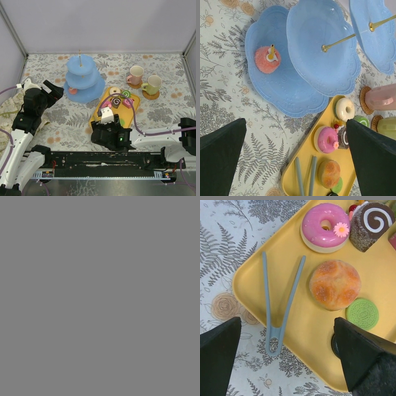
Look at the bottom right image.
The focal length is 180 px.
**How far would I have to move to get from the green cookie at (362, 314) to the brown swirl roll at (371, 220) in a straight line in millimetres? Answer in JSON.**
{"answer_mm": 124}

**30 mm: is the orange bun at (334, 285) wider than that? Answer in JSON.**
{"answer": true}

